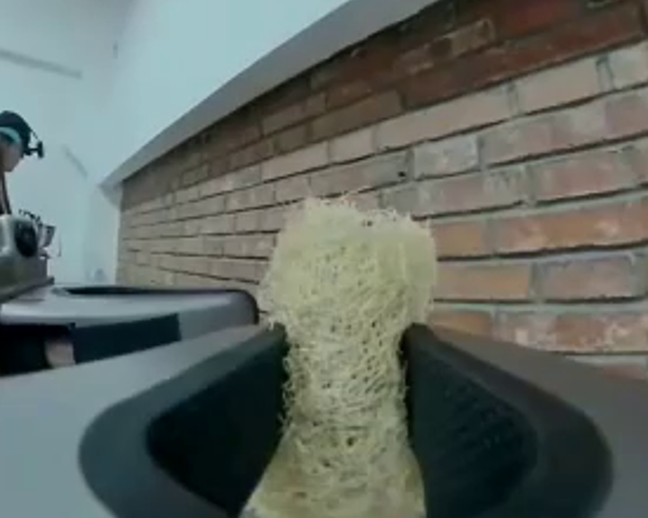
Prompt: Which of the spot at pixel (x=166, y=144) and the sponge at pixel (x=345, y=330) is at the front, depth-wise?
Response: The sponge at pixel (x=345, y=330).

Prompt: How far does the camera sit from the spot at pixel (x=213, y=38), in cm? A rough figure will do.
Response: Approximately 76 cm.

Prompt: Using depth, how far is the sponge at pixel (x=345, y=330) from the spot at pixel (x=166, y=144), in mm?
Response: Approximately 1247 mm.

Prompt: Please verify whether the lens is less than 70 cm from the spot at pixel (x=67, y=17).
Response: Nope.

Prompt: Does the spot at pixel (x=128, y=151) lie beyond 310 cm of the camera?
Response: Nope.

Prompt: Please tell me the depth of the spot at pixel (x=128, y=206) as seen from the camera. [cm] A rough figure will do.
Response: Approximately 184 cm.

